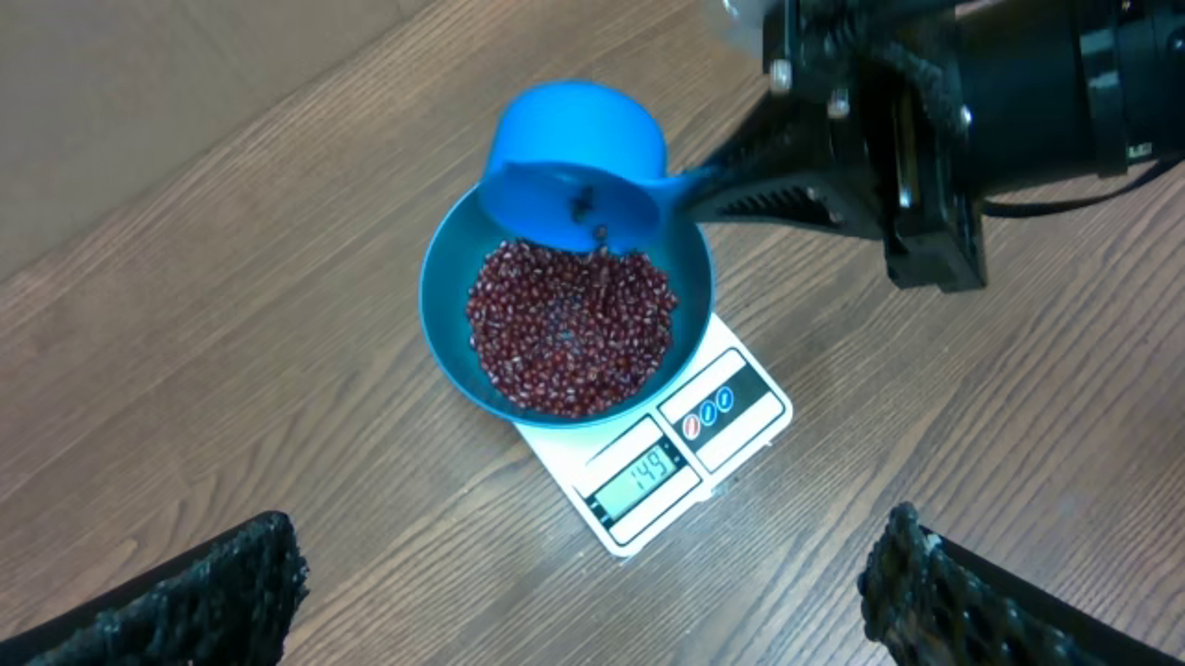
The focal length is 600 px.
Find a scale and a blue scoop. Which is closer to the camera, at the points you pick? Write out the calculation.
Scale: at (639, 465), depth ≈ 38.8 cm
Blue scoop: at (578, 191), depth ≈ 28.4 cm
Depths: 28.4 < 38.8
Answer: blue scoop
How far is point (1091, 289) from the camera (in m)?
0.423
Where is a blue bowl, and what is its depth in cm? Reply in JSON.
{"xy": [467, 239], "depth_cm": 37.5}
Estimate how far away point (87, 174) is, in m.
0.469
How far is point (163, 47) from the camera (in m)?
0.439
